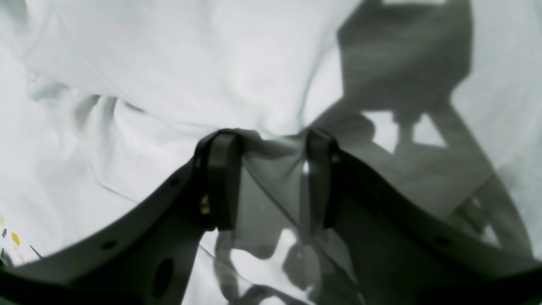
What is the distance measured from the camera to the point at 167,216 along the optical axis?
0.223ft

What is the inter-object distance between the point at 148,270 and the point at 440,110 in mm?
133

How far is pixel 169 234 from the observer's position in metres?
0.07

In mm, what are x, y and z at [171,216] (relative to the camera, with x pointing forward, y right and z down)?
(70, -30, 19)

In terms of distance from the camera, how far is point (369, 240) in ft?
0.24

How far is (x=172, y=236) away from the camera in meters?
0.07

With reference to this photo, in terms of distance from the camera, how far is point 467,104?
106 mm

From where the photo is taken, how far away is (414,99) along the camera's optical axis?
0.361 feet

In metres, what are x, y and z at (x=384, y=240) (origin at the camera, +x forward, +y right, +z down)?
(0.066, 0.032, 0.025)

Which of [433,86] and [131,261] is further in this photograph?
[433,86]

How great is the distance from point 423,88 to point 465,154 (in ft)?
0.12

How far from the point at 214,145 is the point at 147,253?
0.04 metres

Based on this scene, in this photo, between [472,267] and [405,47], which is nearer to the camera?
[472,267]

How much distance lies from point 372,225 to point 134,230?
0.07 metres

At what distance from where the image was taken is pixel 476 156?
108 mm

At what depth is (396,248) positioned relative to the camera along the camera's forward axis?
62 mm

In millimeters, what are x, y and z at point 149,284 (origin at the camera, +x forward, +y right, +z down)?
(62, -33, 36)

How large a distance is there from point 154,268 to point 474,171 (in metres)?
0.14

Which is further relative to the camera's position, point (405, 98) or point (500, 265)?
point (405, 98)

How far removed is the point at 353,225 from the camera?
0.270 feet

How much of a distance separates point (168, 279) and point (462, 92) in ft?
0.46
